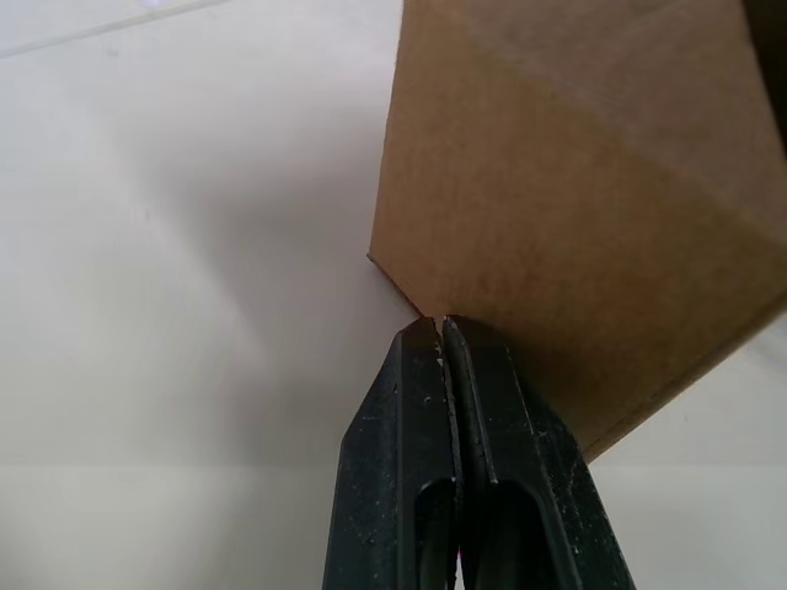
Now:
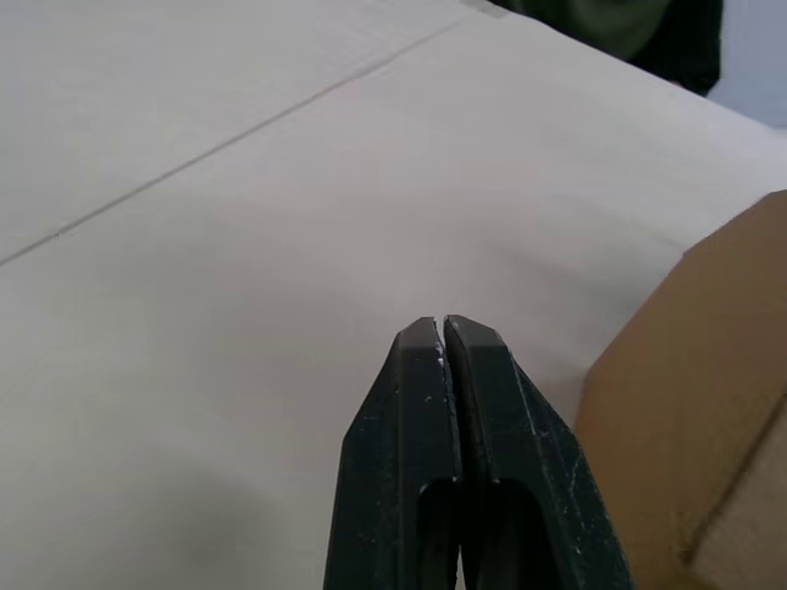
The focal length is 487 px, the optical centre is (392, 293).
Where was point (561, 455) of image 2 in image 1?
on the gripper
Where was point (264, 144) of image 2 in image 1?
out of view
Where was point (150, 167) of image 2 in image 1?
out of view
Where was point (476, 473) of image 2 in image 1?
on the gripper
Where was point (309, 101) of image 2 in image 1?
out of view
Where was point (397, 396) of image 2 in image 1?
on the gripper
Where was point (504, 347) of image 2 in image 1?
on the gripper
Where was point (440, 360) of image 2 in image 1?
on the gripper
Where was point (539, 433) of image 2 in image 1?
on the gripper
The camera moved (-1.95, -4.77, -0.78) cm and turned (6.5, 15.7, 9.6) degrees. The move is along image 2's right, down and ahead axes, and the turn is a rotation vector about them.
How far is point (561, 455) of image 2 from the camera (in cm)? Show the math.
Same point in image 1: it moves with the camera, so can't triangulate
Estimated depth: about 6.1 cm
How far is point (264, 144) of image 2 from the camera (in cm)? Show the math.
Same point in image 1: out of view, so can't triangulate
Estimated depth: about 24.5 cm
